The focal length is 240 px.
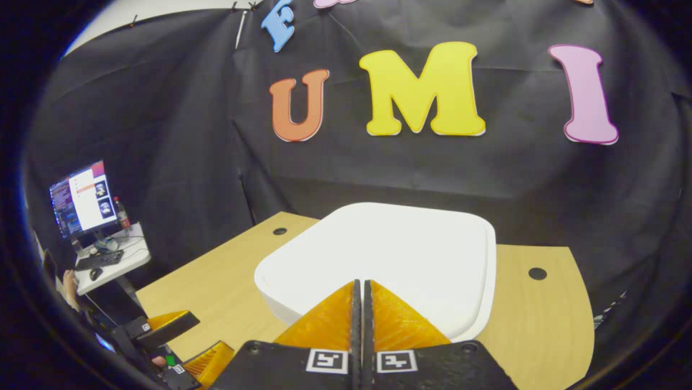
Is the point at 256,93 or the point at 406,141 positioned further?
the point at 256,93

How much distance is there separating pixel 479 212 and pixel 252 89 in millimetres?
1100

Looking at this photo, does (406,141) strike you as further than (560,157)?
Yes

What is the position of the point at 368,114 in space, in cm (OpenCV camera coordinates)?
(6.4, -27.7, 65.6)

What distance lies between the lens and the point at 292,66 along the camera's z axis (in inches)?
29.83

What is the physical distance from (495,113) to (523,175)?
0.189 meters

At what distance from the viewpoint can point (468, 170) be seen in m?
0.537

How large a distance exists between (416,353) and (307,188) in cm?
87.1

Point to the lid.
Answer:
(399, 249)

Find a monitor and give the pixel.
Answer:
(82, 197)

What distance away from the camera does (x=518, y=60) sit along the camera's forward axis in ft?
1.119

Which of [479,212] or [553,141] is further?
[479,212]

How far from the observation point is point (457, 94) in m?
0.481

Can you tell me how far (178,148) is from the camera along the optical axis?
0.855 metres

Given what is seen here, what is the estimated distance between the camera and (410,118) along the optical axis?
0.586m

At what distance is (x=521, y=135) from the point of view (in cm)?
41.5

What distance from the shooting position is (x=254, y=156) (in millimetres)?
1028

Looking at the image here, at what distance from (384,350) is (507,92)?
2.000ft

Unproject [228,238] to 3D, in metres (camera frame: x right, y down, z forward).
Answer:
(-0.643, 0.267, 1.109)
